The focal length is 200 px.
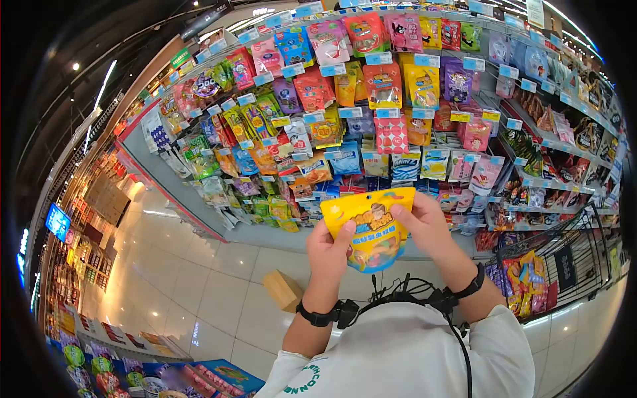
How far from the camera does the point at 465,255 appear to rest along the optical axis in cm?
27.8

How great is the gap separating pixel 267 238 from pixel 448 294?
164.2 centimetres

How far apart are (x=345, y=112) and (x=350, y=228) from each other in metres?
0.532

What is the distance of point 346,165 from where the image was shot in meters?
1.043

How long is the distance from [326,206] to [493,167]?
0.899m

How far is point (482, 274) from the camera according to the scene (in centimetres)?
27.3

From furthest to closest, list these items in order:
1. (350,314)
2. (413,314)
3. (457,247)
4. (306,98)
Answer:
(306,98) > (413,314) > (350,314) > (457,247)

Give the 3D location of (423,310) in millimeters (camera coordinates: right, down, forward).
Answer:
(235, 250, 401)

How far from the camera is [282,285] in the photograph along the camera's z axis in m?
1.265

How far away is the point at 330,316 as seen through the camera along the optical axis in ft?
1.113

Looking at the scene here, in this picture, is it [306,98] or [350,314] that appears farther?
[306,98]

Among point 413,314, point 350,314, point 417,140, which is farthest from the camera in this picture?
point 417,140

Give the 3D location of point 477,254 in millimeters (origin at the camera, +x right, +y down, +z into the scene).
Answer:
(1117, 356, 1159)

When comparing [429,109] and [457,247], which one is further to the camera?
[429,109]

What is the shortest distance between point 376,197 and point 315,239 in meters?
0.111

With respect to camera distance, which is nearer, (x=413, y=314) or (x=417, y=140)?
(x=413, y=314)

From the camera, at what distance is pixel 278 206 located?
57.17 inches

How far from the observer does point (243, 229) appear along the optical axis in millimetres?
1861

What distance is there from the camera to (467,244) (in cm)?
124.2

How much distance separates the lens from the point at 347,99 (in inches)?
28.24

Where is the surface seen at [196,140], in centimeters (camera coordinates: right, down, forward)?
(-77.3, -39.1, 99.6)

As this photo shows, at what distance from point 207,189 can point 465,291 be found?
1741 mm

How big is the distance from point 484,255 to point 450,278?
1.323 meters
